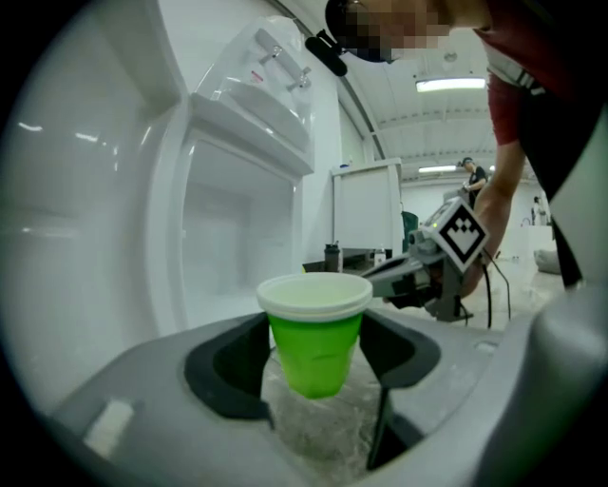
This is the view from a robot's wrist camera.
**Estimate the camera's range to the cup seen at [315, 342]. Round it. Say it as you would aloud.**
eight centimetres

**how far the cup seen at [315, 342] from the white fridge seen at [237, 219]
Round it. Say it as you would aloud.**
thirty-nine centimetres

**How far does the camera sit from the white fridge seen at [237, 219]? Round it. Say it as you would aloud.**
thirty-eight centimetres

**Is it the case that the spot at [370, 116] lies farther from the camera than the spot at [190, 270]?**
yes

